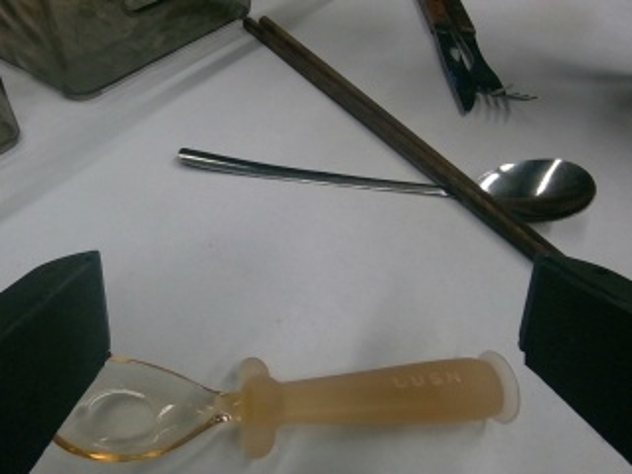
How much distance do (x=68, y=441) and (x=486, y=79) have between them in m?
0.293

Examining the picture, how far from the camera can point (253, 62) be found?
0.825 feet

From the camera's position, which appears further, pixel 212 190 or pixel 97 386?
pixel 212 190

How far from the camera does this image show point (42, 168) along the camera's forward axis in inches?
6.54

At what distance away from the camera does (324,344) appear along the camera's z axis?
14.3 cm

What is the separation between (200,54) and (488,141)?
0.170 metres

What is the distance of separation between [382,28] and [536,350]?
11.27 inches

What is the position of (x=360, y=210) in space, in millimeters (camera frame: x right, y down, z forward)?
(19, -11, 188)

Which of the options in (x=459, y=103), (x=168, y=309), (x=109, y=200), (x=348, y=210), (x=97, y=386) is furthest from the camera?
(x=459, y=103)

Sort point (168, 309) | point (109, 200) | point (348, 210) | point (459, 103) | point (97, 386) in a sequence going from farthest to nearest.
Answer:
point (459, 103), point (348, 210), point (109, 200), point (168, 309), point (97, 386)

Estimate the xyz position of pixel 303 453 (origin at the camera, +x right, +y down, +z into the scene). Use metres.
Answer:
(-0.004, 0.061, 0.120)

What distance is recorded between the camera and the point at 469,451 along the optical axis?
0.432ft

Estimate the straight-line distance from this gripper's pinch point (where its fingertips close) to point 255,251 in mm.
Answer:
52

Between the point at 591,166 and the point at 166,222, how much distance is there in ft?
0.742

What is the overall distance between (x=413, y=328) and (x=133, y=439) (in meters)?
0.097

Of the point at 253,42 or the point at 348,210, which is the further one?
the point at 253,42

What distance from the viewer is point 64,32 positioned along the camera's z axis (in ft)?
0.569

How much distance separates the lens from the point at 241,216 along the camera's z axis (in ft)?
0.564

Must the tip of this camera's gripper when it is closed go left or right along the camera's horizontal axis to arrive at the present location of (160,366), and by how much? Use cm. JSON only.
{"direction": "left", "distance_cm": 4.6}

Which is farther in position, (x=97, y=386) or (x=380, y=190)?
(x=380, y=190)

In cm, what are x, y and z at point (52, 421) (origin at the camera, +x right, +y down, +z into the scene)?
(-4.1, 2.9, 6.2)

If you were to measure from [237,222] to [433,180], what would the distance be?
98 millimetres

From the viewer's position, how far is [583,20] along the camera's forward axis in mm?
397

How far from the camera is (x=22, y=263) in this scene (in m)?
0.138

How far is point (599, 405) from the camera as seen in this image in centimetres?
7.5

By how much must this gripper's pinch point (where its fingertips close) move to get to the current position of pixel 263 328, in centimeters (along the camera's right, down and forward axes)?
(-1.6, 2.3, 2.8)

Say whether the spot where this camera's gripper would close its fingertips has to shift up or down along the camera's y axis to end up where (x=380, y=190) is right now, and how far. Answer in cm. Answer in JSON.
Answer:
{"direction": "up", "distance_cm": 2.9}
